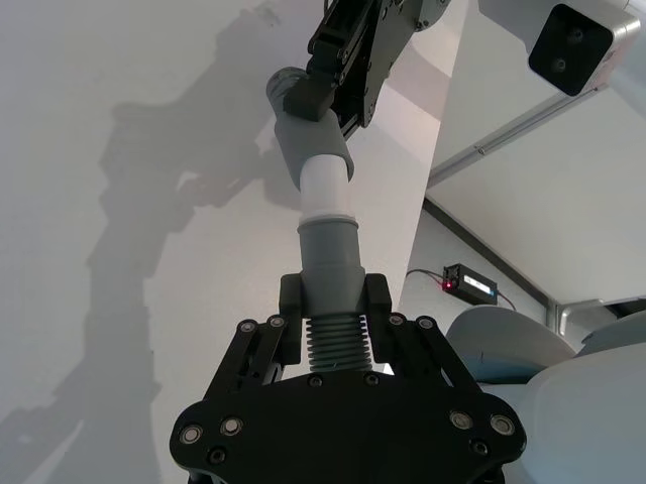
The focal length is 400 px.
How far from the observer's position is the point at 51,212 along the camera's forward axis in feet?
0.670

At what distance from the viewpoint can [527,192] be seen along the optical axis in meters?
1.768

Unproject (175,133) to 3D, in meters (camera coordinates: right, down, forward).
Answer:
(-0.101, -0.075, 0.270)

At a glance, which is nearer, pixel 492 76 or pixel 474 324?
pixel 474 324

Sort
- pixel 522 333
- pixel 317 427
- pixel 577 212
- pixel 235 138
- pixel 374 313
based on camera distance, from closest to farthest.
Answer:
pixel 317 427
pixel 374 313
pixel 235 138
pixel 522 333
pixel 577 212

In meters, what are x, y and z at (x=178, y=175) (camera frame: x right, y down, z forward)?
(-0.095, -0.044, 0.261)

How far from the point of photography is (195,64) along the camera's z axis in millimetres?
302

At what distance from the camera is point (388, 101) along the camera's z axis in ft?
1.381

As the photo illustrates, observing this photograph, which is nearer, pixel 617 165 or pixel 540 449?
pixel 540 449

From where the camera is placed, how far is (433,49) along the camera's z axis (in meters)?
0.516

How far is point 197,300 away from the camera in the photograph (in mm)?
242

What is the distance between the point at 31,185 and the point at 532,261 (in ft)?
7.735

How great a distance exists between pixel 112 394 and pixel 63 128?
0.487ft

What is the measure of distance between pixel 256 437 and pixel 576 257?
7.669 feet

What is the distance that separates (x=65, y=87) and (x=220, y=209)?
0.114m

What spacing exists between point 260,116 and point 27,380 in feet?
0.792

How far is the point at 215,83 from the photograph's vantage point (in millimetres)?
309

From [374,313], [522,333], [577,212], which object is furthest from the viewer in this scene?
[577,212]

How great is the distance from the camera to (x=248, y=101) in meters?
0.326

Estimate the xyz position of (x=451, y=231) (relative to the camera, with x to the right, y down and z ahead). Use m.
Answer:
(0.697, -0.064, 2.141)

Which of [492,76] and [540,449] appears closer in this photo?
[540,449]

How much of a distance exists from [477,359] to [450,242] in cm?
172.7

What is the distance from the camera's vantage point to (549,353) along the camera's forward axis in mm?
441
